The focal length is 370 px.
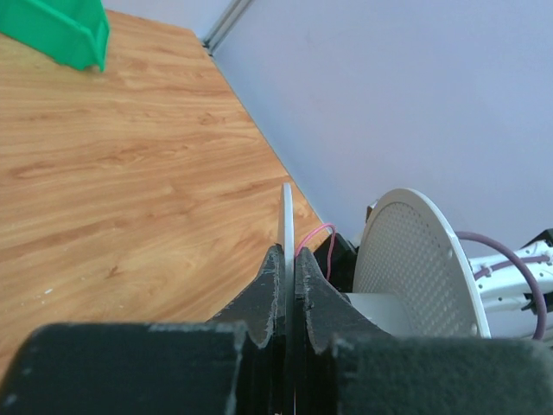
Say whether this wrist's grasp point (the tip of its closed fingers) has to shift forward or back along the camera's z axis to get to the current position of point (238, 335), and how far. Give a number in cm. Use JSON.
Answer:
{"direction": "back", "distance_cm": 11.4}

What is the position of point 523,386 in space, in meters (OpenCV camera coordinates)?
(0.021, 0.015, 0.031)

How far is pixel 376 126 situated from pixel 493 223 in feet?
1.072

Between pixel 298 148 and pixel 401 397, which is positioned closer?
pixel 401 397

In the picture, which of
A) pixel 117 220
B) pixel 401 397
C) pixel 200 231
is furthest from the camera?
pixel 200 231

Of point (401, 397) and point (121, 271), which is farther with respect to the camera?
point (121, 271)

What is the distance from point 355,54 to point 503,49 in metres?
0.295

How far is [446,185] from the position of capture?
31.21 inches

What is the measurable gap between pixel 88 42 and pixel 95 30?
0.089m

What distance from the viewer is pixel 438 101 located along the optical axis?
2.506 feet

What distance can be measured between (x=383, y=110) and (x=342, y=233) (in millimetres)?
317

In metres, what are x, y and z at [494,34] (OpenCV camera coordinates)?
(0.414, -0.329, 0.687)

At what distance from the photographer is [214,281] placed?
56.8 cm

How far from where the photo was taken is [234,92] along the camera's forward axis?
1019mm

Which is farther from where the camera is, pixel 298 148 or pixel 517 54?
pixel 298 148

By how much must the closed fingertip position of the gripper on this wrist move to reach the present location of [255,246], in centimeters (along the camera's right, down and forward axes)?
(-4.3, 5.2, 52.6)

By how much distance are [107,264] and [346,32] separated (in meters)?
0.692

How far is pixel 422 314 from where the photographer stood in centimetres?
15.8

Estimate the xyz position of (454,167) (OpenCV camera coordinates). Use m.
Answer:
(0.378, -0.085, 0.776)

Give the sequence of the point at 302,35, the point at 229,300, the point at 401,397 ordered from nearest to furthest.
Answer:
1. the point at 401,397
2. the point at 229,300
3. the point at 302,35

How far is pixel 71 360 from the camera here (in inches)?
1.32

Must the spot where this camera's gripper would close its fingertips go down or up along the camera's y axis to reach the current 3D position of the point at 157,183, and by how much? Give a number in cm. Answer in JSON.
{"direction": "up", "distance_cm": 5.6}

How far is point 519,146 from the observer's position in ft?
2.312

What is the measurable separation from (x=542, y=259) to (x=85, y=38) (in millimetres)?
714

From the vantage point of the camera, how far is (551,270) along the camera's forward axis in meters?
0.470

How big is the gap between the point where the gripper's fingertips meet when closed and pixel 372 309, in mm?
56

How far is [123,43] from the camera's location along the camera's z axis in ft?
2.397
